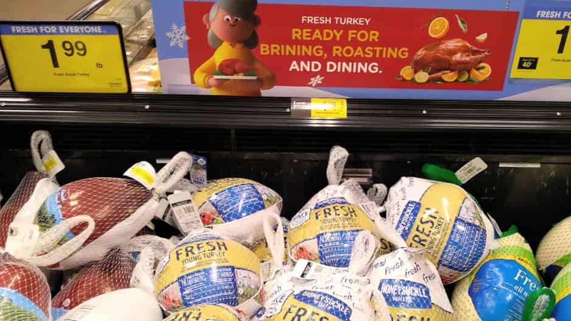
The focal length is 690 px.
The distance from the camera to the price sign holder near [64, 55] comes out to 1.59 m.
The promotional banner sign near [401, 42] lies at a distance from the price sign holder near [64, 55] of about 0.78 m.
